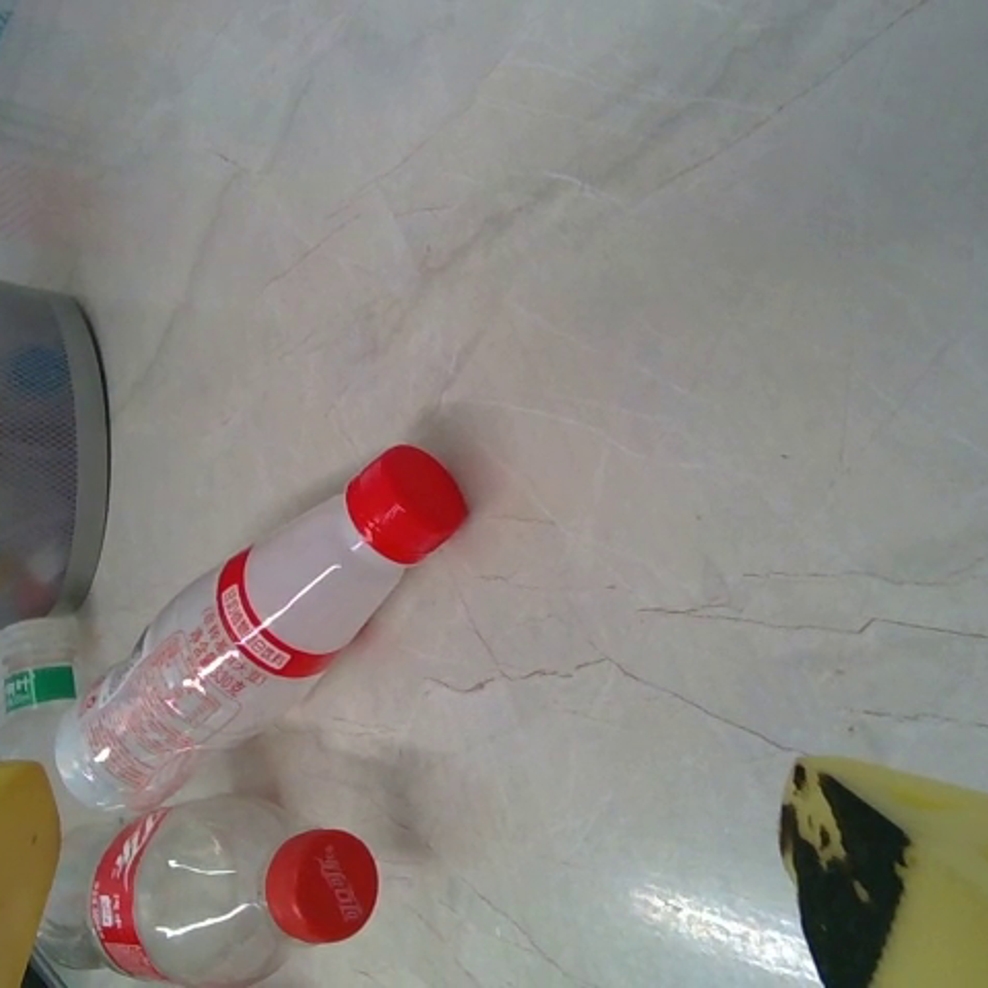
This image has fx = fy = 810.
- If the goal is to get the bottle at 245,639 farther from the photo's vertical midline, should I tap its left or right side?
[a] left [b] right
- [b]
- Suppose a hand presses on the camera-view left side of the bottle at 245,639 and shoves it sideways; will the bottle at 245,639 go away from the gripper or toward the gripper?
[a] toward the gripper [b] away from the gripper
- [a]
